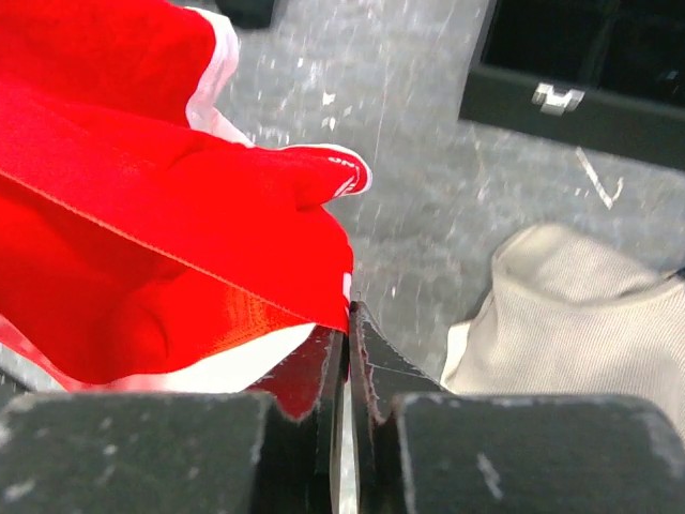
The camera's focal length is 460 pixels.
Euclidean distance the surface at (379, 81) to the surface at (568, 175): 18 cm
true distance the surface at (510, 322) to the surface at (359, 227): 14 cm
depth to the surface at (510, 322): 32 cm
